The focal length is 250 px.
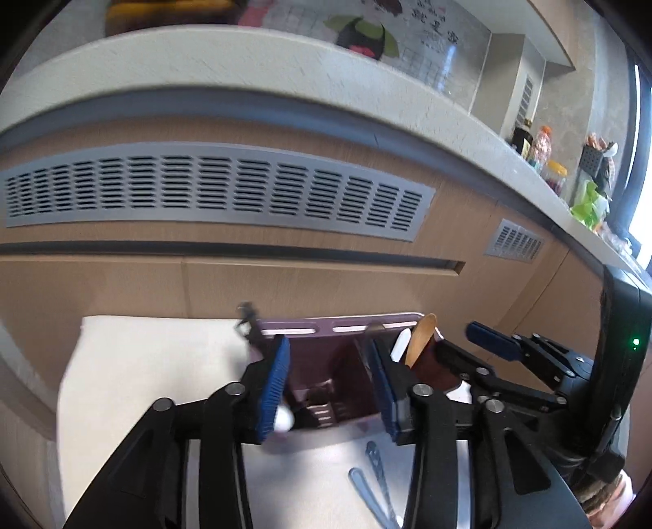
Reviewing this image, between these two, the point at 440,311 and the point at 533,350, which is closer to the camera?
the point at 533,350

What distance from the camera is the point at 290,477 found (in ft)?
0.585

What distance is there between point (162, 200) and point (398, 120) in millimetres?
238

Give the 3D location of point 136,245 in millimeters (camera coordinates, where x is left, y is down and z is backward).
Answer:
(217, -34, -225)

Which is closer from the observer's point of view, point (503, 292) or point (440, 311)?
point (440, 311)

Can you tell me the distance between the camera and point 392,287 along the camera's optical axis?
379 mm

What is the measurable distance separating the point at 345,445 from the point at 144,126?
36.7cm

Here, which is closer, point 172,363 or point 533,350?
point 533,350

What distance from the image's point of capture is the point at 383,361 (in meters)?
0.094

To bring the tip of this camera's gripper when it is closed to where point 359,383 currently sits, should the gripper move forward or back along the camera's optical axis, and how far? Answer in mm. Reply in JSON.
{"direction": "forward", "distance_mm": 77}

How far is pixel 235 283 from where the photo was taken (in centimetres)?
29.0

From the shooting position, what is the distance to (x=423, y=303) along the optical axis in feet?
1.434

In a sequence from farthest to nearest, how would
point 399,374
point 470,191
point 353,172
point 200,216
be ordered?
point 470,191
point 353,172
point 200,216
point 399,374

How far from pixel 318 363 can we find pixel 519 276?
0.618 m

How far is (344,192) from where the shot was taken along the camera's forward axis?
257 mm

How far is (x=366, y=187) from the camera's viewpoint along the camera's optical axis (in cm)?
26.0

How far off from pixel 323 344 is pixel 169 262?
0.193 meters

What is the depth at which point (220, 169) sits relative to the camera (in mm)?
201

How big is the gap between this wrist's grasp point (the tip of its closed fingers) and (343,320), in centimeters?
9.4

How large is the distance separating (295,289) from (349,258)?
82 mm

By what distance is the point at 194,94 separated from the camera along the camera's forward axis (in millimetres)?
148

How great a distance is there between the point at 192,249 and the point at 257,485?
0.838ft

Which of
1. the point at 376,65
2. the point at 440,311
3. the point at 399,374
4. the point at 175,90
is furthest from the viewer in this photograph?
the point at 440,311

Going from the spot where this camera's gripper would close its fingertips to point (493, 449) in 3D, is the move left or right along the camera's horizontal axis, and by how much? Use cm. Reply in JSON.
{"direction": "right", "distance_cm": 4.5}

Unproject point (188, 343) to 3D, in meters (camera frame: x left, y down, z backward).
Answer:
(0.168, 0.083, -0.264)

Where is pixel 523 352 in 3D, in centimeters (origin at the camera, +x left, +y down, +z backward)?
(-15.7, 6.2, -14.8)

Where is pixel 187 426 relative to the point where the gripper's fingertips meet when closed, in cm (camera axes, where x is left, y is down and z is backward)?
(4.2, 1.1, 7.3)
